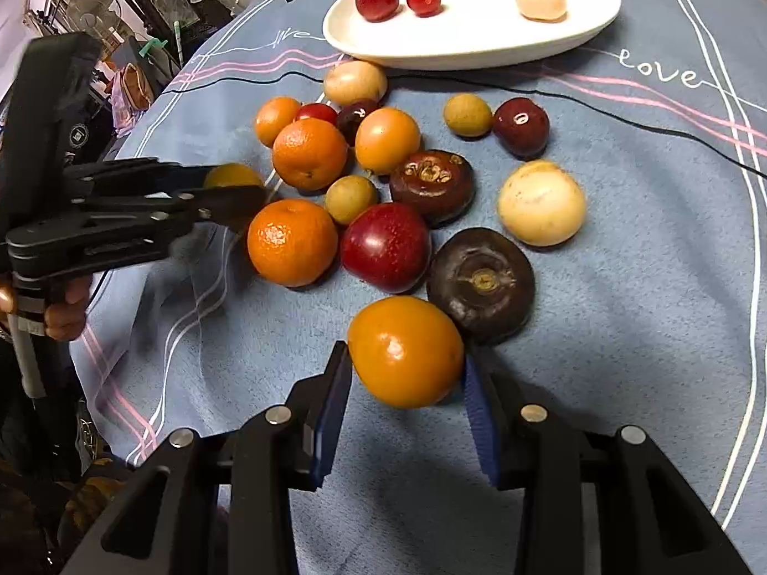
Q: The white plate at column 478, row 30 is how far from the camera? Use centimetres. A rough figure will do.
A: 22 centimetres
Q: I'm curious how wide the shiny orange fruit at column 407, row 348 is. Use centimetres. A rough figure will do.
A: 4 centimetres
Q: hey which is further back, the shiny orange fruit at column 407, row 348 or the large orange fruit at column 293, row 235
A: The large orange fruit
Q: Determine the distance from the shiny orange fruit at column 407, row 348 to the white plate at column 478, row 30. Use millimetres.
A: 243 millimetres
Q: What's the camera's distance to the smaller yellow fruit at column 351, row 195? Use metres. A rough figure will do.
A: 0.17 metres
